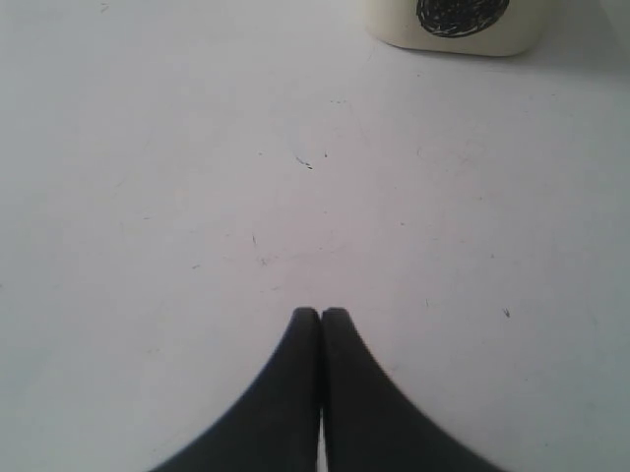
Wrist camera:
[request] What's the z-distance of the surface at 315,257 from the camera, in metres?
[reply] Around 0.264 m
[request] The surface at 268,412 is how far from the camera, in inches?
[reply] Around 2.9 in
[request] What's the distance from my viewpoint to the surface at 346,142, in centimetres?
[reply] Around 32.8 cm
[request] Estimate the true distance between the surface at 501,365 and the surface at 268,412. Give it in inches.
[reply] Around 7.4 in
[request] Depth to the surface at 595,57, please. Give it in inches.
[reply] Around 16.6 in
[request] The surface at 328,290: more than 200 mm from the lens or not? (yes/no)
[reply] Yes
